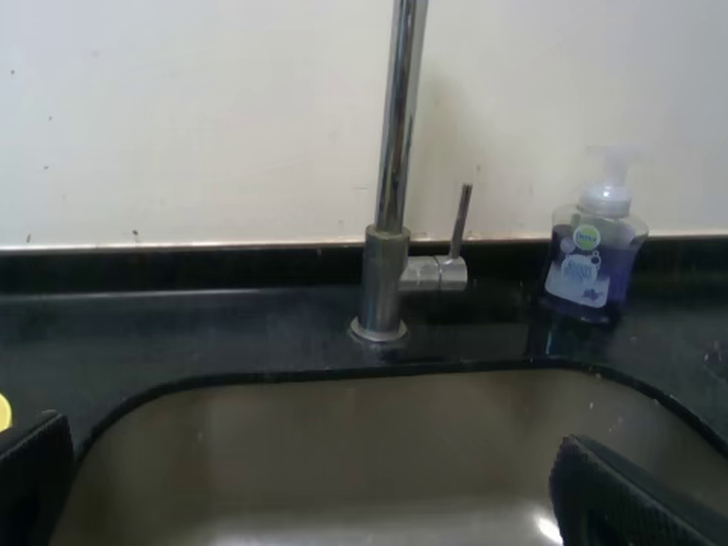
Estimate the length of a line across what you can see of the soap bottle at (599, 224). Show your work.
Actual size: about 16.2 cm
Edge pixels: (573, 318), (621, 148)
Size in the image = sqrt((621 - 573)^2 + (318 - 148)^2) = 177 px
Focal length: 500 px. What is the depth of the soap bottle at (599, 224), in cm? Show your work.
Depth = focal length * actual size / size in the image = 500 * 16.2 / 177 = 45.8 cm
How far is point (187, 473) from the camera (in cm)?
37.7
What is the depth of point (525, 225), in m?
0.528
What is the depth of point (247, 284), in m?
0.498
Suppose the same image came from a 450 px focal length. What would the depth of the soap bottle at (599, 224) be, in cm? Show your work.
Depth = focal length * actual size / size in the image = 450 * 16.2 / 177 = 41.2 cm
